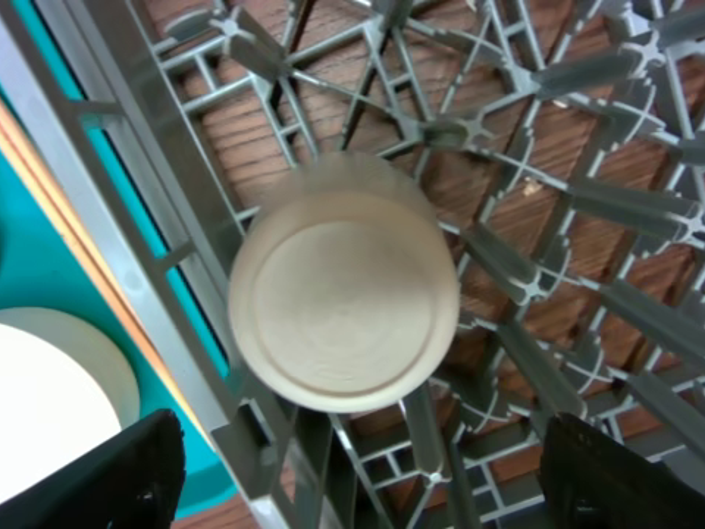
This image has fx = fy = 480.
> Of point column 345, row 312 and point column 475, row 448, which has the smaller depth?
point column 345, row 312
> Of point column 696, row 75 and point column 175, row 260, which has the smaller depth?
point column 175, row 260
> Of point column 260, row 156 and point column 373, row 291, which has the smaller depth?
point column 373, row 291
> Now find how far point column 345, row 312 is from point column 260, row 156. Round it.
0.14 m
> Please tell me the depth of point column 473, row 221 as seen from the camera. Round it.
0.23 m
